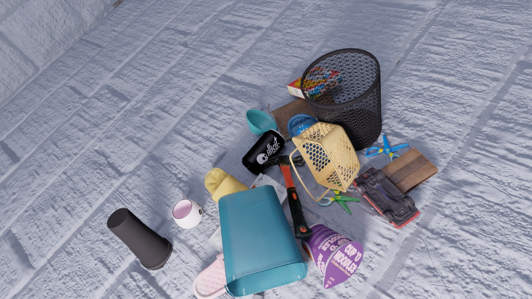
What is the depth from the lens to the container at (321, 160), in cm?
105.8
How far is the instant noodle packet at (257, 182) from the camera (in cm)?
114.4
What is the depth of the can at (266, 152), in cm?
124.9
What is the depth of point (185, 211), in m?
1.188
